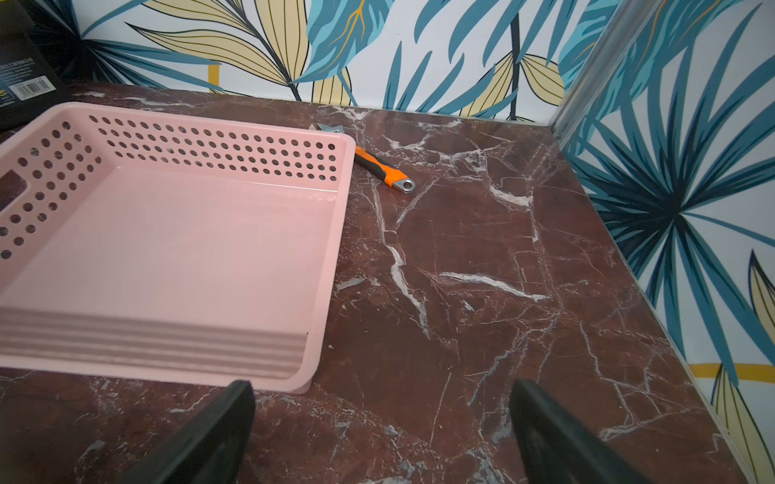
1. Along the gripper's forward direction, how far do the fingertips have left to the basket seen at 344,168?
228 millimeters.
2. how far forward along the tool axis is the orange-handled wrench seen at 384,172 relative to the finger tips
331 millimeters.
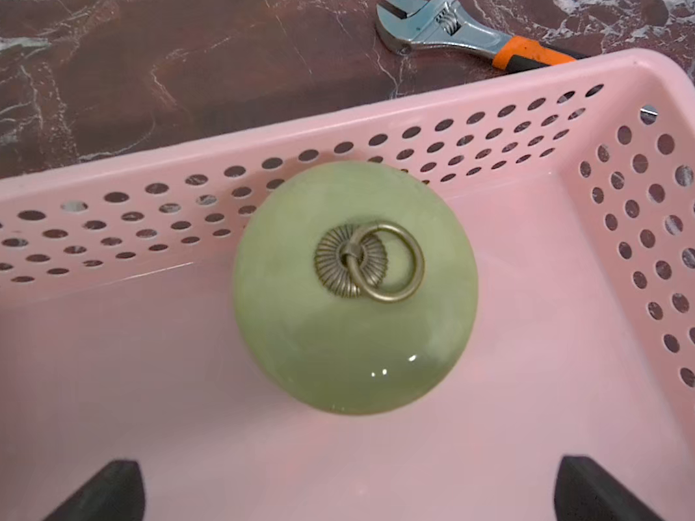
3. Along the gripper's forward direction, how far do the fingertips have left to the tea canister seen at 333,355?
35 millimeters.
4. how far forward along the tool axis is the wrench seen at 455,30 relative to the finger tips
248 millimeters.
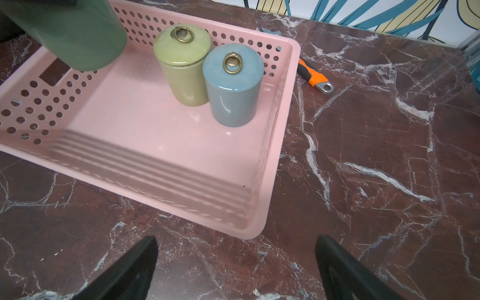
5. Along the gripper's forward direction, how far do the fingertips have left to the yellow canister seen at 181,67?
180 millimeters.
